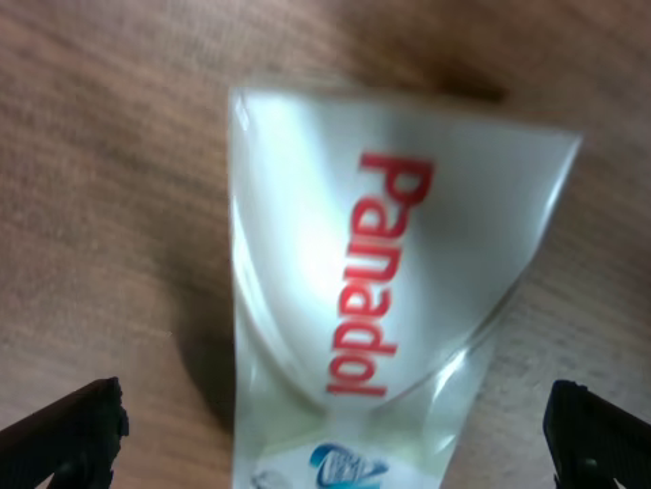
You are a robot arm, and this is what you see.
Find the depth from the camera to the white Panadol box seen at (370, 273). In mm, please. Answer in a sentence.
The white Panadol box seen at (370, 273) has a depth from the camera of 72 mm.
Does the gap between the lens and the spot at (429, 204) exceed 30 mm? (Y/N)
Y.
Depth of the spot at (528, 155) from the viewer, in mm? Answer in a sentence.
The camera is separated from the spot at (528, 155) by 62 mm.
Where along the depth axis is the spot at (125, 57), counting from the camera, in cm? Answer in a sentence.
Relative to the camera, the spot at (125, 57) sits at a depth of 8.6 cm.
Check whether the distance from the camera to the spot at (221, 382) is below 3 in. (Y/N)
N.
